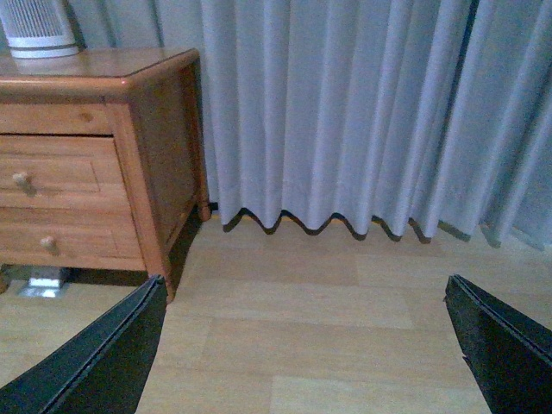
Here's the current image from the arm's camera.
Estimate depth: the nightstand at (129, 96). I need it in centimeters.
~53.0 cm
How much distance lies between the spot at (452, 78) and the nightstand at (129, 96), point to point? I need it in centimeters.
~69.8 cm
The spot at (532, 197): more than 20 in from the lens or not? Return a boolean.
true
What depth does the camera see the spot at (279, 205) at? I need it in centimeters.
~94.3 cm
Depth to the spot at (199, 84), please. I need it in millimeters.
~831 mm
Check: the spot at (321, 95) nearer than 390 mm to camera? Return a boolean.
false
